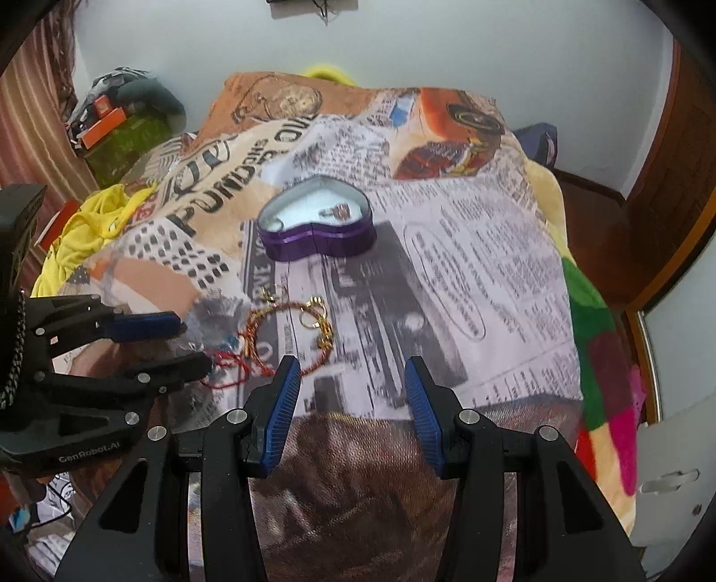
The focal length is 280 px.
The depth of point x=362, y=246 is 23.4 cm.
A straight line from point x=461, y=172 to point x=227, y=74 would be 151.1 cm long.
Measured from the camera, point x=227, y=74 is 103.9 cm away.
